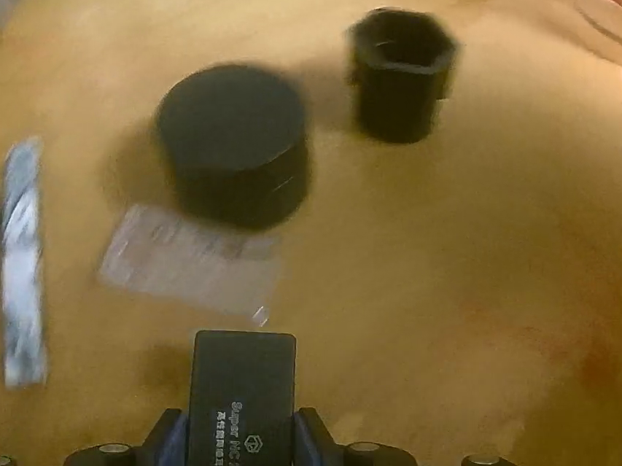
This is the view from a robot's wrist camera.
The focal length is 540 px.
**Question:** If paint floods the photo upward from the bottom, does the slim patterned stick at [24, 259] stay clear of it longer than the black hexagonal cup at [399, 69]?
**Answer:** No.

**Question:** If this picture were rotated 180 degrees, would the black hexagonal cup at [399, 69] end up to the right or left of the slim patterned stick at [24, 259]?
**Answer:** Left.

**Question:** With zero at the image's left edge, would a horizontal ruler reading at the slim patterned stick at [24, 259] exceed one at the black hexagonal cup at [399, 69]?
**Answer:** No.

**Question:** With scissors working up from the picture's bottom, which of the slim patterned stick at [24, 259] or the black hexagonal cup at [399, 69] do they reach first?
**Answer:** The slim patterned stick.

